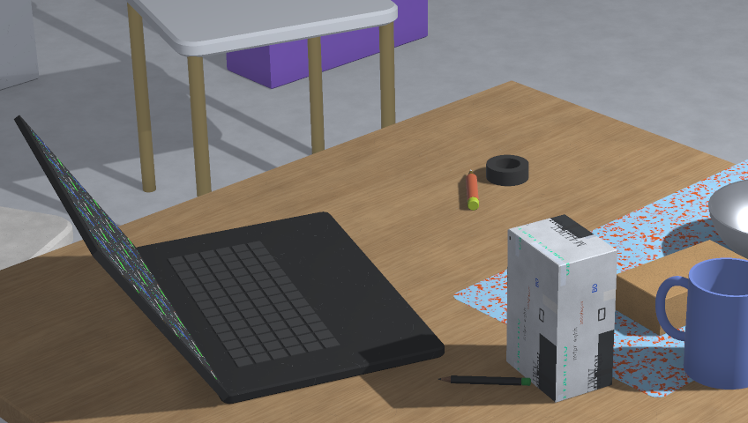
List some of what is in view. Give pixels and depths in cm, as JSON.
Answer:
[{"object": "laptop", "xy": [255, 296], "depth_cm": 203.1}, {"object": "mug", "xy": [713, 322], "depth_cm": 183.3}]

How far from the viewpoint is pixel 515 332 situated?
188.5cm

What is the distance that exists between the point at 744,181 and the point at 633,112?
2.035 metres

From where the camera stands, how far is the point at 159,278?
81.78 inches

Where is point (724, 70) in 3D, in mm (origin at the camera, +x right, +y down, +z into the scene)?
(830, -333, 4395)

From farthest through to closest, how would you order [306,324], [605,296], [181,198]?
[181,198]
[306,324]
[605,296]

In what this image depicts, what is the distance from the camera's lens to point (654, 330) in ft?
6.443

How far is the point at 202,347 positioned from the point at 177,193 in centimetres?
193.6

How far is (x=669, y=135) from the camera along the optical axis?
4.062 metres

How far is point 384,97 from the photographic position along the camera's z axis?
355.4 centimetres

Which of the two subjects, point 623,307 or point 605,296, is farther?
point 623,307

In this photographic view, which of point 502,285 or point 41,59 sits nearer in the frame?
point 502,285

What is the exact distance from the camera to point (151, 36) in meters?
4.691

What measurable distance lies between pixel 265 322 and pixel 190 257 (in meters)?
0.179

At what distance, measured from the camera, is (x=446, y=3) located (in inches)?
191.66

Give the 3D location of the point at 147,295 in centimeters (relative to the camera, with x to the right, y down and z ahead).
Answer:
(-22.4, 8.3, 183.5)

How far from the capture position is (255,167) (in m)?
3.955

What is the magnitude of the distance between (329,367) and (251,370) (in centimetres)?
7.9
